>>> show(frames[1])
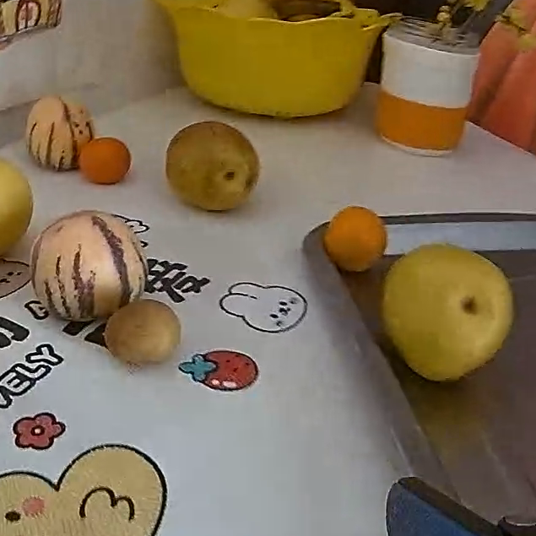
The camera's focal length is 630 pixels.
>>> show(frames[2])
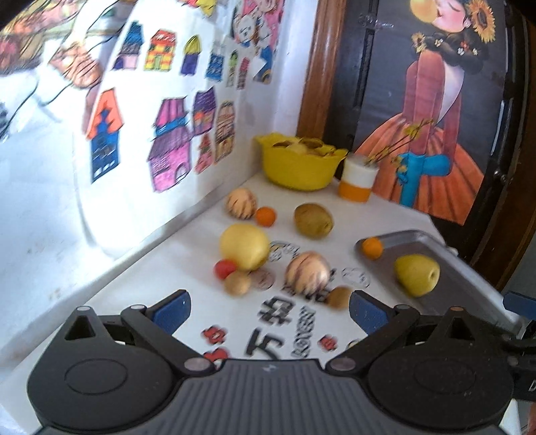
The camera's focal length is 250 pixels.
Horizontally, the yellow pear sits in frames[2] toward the right.
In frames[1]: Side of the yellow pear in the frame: right.
